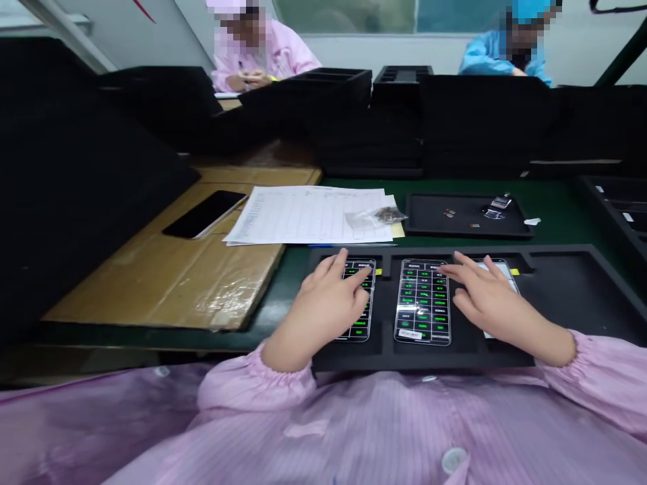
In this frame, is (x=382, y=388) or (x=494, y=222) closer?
(x=382, y=388)

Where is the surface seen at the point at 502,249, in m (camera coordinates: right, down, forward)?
(0.301, 0.016, 0.296)

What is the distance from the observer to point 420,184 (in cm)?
48.9

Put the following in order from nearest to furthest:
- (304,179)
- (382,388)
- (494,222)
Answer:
1. (382,388)
2. (494,222)
3. (304,179)

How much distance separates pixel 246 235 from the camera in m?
0.460

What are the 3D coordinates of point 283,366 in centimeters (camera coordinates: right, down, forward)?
(-3.3, 14.7, 21.4)

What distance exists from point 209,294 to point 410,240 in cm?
34.5

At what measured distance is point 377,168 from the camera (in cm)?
52.5

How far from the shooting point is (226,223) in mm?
497

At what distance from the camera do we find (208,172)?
658 mm

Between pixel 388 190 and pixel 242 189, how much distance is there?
33.4 centimetres

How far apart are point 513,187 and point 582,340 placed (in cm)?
45.3

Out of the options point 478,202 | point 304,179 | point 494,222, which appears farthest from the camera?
point 304,179

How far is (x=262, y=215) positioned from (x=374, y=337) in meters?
0.367

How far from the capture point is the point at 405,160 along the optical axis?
1.631 ft

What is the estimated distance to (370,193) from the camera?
0.498m

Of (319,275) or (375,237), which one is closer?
(319,275)

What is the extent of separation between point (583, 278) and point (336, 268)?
394 millimetres

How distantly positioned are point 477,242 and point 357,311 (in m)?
0.289

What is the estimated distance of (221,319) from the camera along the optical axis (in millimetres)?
362

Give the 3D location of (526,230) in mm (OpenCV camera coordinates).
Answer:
(380, -32, 315)

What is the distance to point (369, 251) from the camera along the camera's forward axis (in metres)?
0.354
